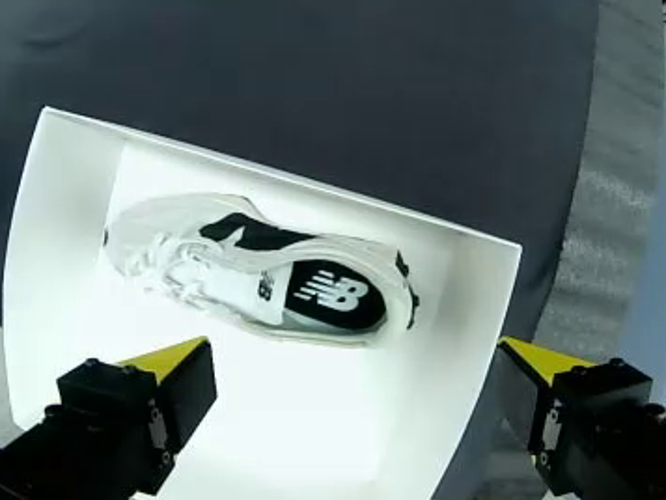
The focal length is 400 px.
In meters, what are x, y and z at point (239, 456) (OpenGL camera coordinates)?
(-0.109, -0.241, -0.403)

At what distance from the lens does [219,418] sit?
40.1 centimetres

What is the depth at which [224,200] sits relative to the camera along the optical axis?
1.215ft

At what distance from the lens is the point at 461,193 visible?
370 mm

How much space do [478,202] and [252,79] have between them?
261mm

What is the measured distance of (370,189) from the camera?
0.37 m

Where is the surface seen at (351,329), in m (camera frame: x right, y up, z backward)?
(0.015, -0.067, -0.327)

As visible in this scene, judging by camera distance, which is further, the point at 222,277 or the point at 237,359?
the point at 237,359

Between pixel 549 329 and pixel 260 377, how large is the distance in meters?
0.31

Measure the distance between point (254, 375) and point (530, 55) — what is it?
0.46 metres

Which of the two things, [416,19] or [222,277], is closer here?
[222,277]

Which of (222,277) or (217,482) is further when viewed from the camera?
(217,482)

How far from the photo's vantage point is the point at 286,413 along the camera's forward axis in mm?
396

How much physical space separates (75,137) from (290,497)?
410 millimetres

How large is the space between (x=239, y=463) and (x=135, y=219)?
0.29m

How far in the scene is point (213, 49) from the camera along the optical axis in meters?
0.37

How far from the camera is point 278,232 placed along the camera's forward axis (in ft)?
1.04

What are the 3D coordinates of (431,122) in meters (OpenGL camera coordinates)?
(0.097, 0.125, -0.365)

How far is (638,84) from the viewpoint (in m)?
0.35

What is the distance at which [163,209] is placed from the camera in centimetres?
35.3

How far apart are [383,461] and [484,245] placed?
10.61 inches
